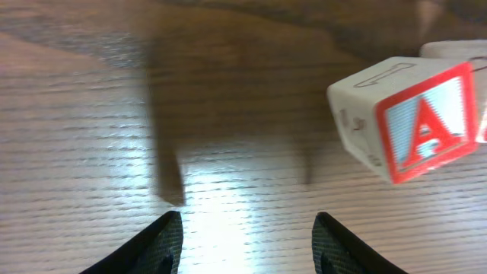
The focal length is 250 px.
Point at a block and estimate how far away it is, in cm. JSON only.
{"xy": [403, 103], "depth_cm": 6.8}
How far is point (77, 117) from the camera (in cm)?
8.7
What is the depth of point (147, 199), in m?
0.102
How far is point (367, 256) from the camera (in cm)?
6.1
